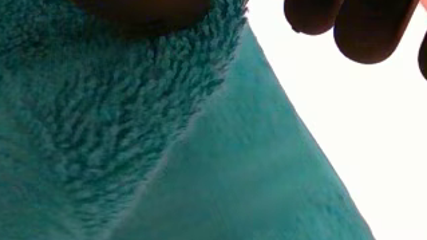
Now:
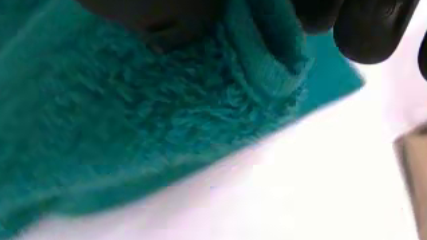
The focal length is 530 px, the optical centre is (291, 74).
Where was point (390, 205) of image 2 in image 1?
out of view
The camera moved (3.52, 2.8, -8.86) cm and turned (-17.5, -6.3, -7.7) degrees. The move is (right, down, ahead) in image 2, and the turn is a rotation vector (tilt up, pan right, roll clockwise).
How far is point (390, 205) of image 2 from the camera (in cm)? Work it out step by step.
Match in image 1: out of view, so can't triangulate
Depth by eye ≈ 36.7 cm
